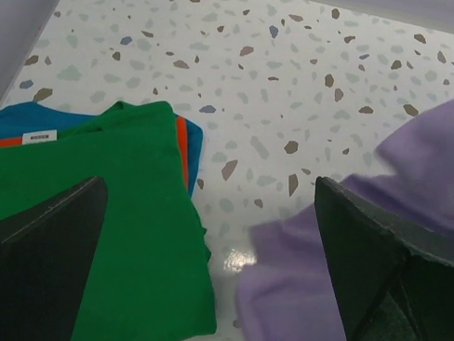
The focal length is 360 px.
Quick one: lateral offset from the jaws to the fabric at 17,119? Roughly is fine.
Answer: 9 inches left
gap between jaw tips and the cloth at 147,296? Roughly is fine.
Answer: 8 inches
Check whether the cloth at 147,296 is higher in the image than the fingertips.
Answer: no
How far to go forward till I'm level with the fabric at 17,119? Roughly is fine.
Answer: 7 inches
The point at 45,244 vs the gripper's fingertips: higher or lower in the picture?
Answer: lower
